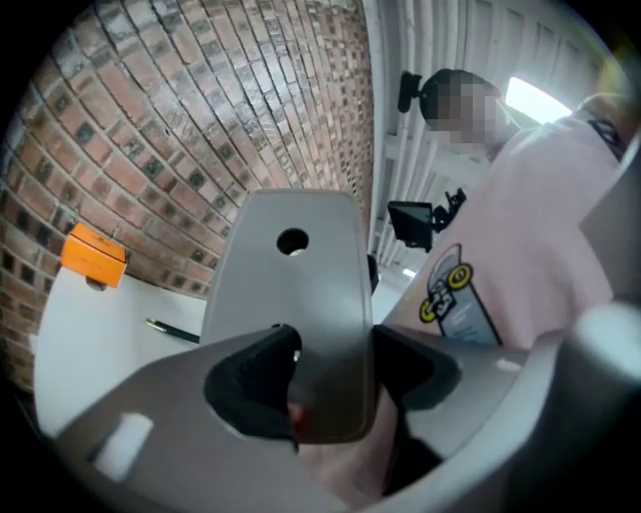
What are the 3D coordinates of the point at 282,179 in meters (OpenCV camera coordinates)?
(-0.183, -0.322, 0.592)

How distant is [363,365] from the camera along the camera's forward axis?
84 millimetres

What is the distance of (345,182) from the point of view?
1.024m

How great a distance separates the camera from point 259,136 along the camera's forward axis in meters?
0.411

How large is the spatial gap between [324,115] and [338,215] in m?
0.757

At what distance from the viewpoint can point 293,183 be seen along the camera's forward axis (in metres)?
0.651

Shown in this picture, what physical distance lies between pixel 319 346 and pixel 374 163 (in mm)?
1577

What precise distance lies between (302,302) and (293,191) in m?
0.111

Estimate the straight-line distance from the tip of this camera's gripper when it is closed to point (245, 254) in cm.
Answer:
9.1

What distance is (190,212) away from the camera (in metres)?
0.353

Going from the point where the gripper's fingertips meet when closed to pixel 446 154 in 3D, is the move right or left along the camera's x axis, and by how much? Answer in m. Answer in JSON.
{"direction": "right", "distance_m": 1.201}

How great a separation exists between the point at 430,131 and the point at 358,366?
71.34 inches

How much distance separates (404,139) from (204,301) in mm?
1823

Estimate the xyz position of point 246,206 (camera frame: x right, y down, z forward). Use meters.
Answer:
(-0.079, -0.048, 0.137)

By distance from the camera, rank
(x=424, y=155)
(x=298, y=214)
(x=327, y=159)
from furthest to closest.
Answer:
(x=424, y=155), (x=327, y=159), (x=298, y=214)

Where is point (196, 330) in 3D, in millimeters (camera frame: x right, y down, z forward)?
(-374, 218, 331)

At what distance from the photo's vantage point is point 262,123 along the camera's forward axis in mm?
391

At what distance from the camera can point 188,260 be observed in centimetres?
40.2

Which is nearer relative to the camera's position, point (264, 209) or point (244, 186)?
point (264, 209)

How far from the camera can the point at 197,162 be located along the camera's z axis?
304 millimetres

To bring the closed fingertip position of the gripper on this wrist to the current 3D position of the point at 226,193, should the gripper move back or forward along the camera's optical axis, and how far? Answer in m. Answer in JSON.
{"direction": "forward", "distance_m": 0.316}

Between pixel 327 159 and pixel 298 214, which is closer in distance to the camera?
pixel 298 214

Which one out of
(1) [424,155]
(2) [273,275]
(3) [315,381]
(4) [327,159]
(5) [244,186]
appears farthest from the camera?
(1) [424,155]

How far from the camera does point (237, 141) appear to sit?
1.195 feet

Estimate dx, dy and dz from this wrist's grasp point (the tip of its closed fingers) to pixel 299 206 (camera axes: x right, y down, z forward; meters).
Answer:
(-0.033, -0.100, 0.030)

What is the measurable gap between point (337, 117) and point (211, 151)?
652mm

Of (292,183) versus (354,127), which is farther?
(354,127)
